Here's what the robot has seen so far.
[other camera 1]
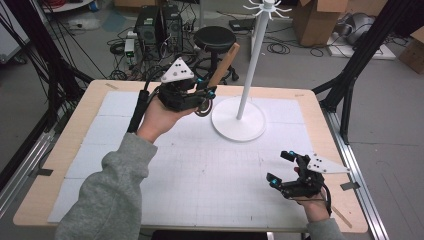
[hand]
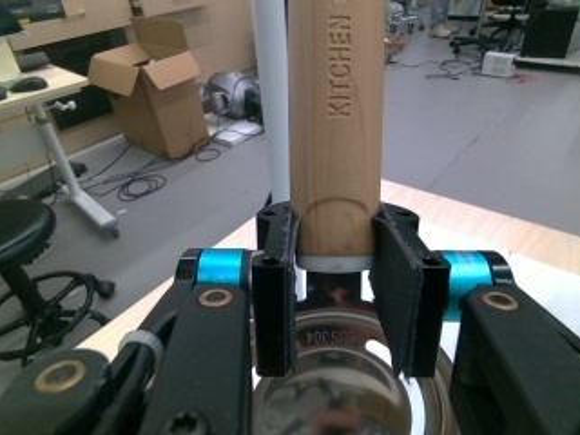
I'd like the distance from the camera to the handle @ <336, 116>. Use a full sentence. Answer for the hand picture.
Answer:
The z-distance from the camera to the handle @ <336, 116> is 0.10 m.
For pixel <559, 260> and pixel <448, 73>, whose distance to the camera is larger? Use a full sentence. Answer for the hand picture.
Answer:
Of pixel <559, 260> and pixel <448, 73>, the one sitting further away is pixel <448, 73>.
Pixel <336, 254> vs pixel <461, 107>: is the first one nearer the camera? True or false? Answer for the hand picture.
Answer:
True.
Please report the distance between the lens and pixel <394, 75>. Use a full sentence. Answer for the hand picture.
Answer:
Along the camera's viewing axis, pixel <394, 75> is 3.18 m out.
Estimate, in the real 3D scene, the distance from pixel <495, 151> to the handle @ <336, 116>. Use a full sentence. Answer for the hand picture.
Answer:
As the crow flies, pixel <495, 151> to the handle @ <336, 116> is 2.20 m.
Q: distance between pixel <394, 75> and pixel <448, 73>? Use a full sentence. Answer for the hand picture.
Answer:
The Euclidean distance from pixel <394, 75> to pixel <448, 73> measures 0.42 m.
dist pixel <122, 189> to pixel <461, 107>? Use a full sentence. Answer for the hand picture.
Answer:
The direct distance between pixel <122, 189> and pixel <461, 107> works out to 2.10 m.
